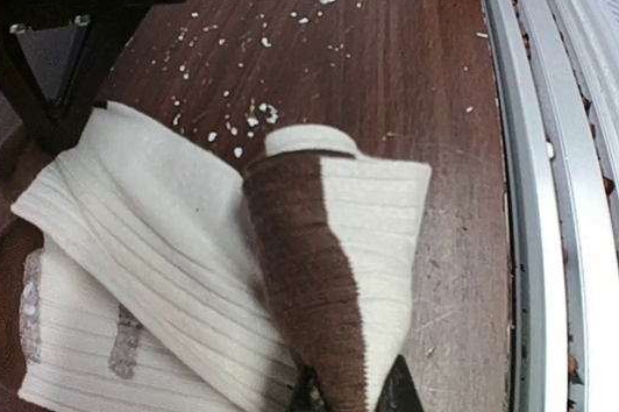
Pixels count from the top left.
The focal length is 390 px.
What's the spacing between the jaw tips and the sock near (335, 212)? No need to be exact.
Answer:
About 4 centimetres straight-line.
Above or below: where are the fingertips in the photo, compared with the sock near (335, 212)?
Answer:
The fingertips appear below the sock near (335, 212) in the photo.
